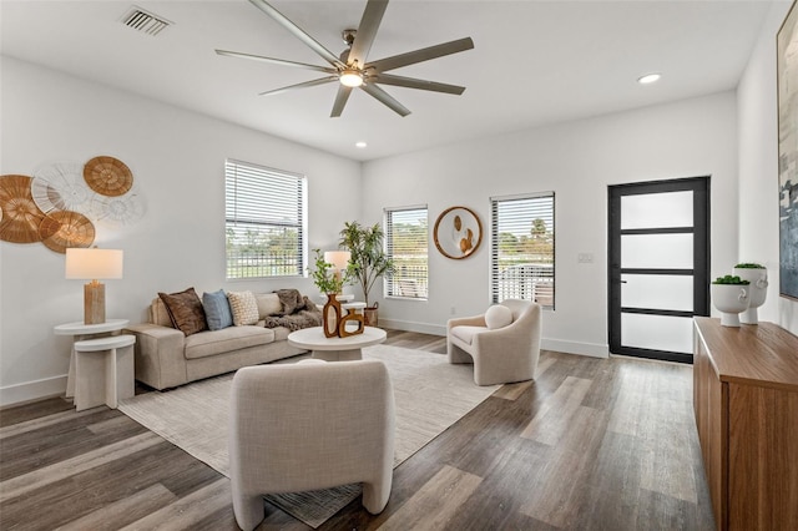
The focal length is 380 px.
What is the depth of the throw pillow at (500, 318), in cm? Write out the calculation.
Edges: (484, 317), (513, 317)
Physical size ≈ 30.3 cm
Size in the image = 513 − 484 = 29 px
Distance = focal length × physical size ÷ size in the image = 380 × 30.3 ÷ 29 = 397.0 cm
